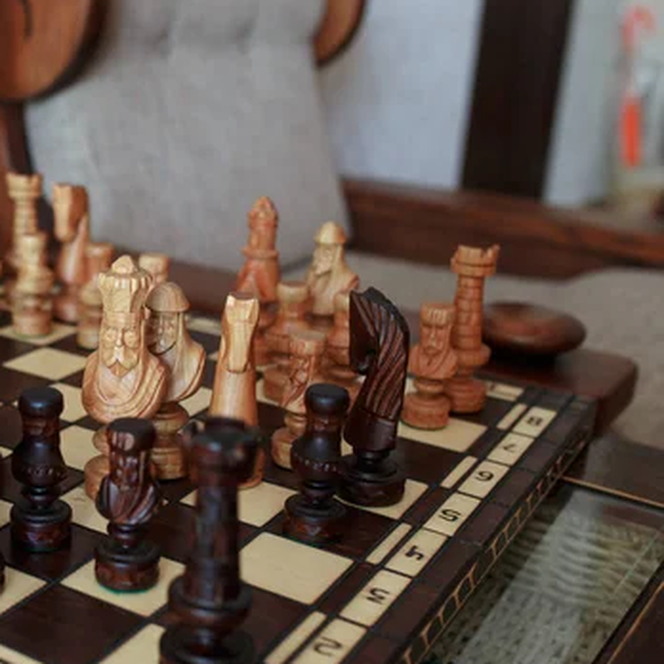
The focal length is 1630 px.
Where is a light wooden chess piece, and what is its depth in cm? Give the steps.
Position in the image: (121, 363)
Edges: (94, 497), (132, 260)
Size in pixels = sqrt((132 - 94)^2 + (497 - 260)^2) = 240 px
Actual size ≈ 11.8 cm
Distance = focal length * actual size / size in pixels = 1630 * 11.8 / 240 = 80.1 cm
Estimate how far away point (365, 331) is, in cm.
83.0
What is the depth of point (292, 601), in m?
0.74
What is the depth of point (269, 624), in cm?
71.8
